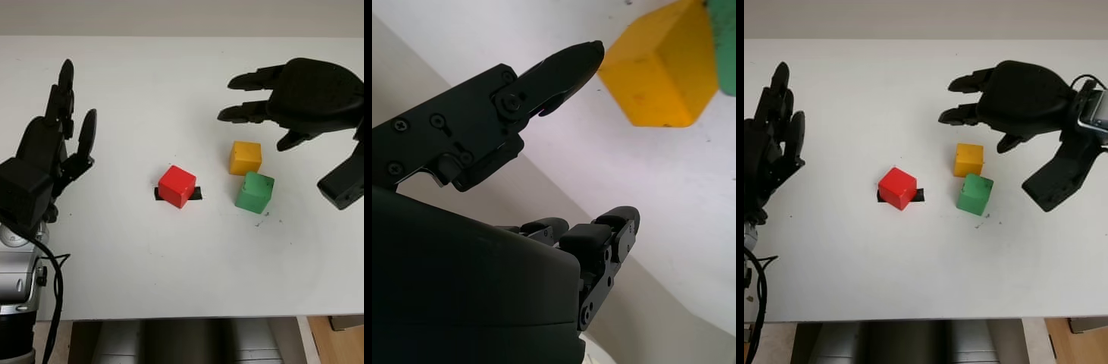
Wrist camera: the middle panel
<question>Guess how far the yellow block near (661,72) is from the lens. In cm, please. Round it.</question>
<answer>Roughly 15 cm.</answer>
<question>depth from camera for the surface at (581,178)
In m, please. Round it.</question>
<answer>Roughly 0.57 m.</answer>
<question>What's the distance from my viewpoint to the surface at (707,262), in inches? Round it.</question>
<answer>Roughly 19 in.</answer>
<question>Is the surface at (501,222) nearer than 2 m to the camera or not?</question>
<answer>Yes.</answer>
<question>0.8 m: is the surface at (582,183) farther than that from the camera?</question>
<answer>No.</answer>
